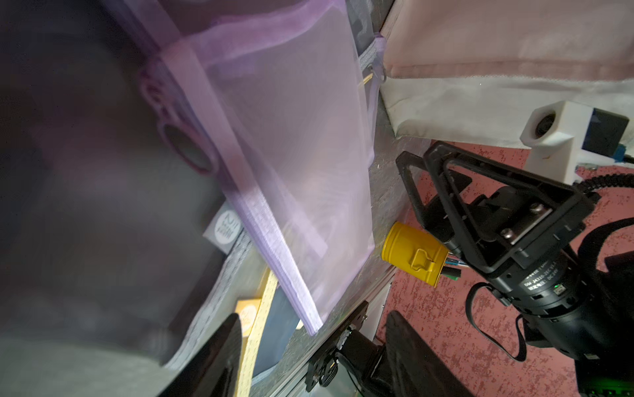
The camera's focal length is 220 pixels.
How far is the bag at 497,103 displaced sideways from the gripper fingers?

right 0.192 m

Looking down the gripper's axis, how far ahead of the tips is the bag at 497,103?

0.187 m

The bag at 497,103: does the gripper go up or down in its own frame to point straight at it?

up

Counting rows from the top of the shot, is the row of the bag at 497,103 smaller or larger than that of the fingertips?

smaller

